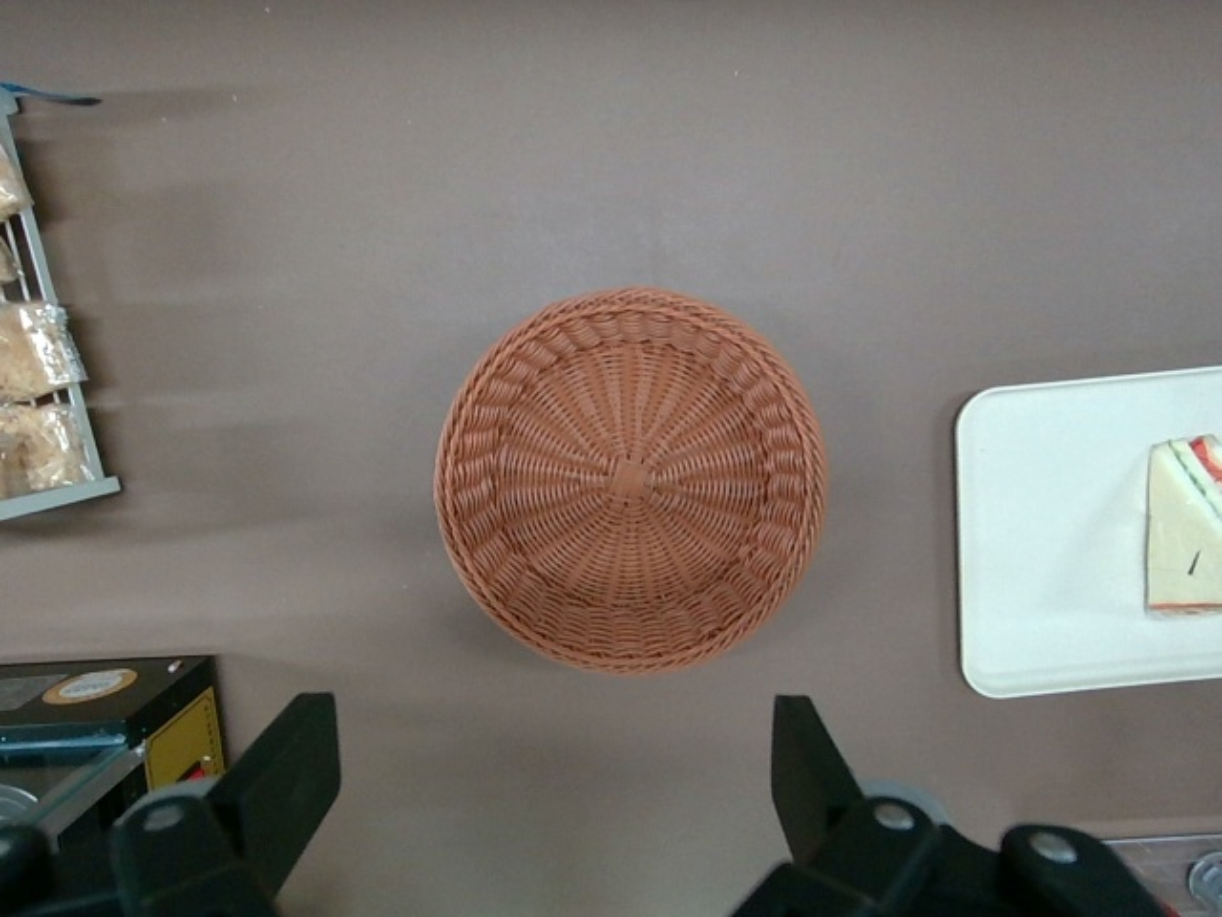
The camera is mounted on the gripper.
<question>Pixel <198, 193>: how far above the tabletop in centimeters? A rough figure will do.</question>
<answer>0 cm</answer>
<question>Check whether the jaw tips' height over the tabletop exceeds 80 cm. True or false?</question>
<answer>false</answer>
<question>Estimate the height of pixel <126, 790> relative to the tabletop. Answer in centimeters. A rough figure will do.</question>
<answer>13 cm</answer>
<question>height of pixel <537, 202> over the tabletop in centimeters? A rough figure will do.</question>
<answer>0 cm</answer>
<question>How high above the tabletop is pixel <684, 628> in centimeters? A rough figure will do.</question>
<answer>3 cm</answer>
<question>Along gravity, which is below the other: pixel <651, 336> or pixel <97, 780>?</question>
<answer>pixel <651, 336></answer>
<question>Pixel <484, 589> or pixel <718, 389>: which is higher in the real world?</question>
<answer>pixel <484, 589></answer>
